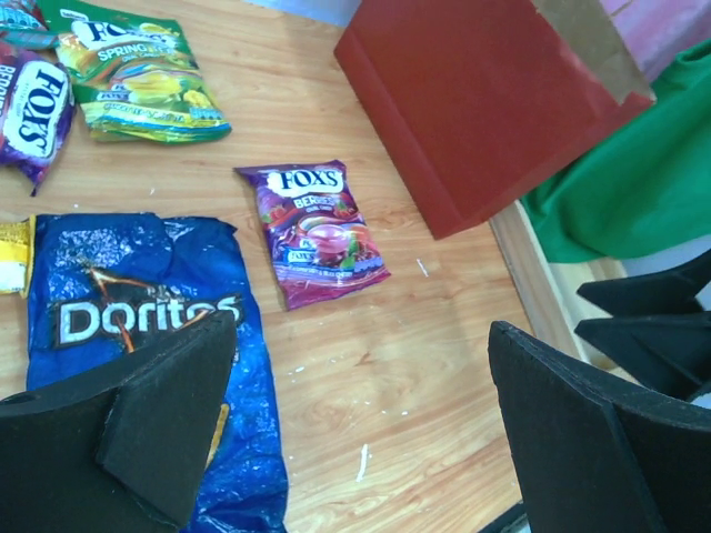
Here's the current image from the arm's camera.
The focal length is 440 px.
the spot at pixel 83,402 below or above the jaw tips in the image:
Below.
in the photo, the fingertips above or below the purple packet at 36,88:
Below.
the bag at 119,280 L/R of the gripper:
Left.
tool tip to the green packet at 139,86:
386 mm.
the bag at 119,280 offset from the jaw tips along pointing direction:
131 mm.
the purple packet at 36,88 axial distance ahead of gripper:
251 mm.
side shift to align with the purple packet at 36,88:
Left by 272 mm.
